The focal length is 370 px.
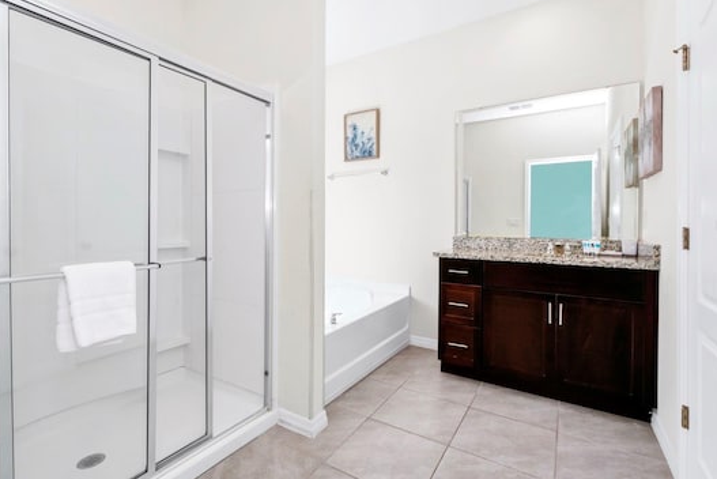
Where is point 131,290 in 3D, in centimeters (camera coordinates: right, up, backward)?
(-88, -20, -139)

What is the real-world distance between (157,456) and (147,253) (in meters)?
0.87

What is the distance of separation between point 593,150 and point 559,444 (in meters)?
1.91

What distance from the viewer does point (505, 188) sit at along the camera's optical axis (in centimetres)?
300

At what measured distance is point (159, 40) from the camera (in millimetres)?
2360

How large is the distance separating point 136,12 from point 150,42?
117 centimetres

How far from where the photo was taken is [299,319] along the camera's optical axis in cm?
201

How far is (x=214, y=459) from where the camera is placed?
1.70 m

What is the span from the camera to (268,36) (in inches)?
79.1

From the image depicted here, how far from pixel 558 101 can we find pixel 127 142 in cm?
279

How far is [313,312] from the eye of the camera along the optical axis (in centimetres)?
198

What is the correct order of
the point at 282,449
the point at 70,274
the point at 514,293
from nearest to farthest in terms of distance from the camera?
the point at 70,274, the point at 282,449, the point at 514,293

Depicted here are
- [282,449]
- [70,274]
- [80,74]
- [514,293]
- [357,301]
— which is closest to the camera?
[70,274]

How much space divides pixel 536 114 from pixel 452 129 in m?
0.62

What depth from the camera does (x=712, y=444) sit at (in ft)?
4.63

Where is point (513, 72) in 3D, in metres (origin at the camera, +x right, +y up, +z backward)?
(1.17, 1.28, -2.91)

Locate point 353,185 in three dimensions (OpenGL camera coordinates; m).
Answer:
(-0.07, 0.53, -3.67)

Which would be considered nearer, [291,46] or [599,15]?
[291,46]

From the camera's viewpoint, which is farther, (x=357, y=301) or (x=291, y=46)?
(x=357, y=301)

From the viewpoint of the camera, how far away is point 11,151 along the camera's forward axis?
127cm

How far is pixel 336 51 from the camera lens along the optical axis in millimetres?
3457

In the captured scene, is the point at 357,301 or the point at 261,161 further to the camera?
the point at 357,301

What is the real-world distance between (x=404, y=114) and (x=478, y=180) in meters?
0.89
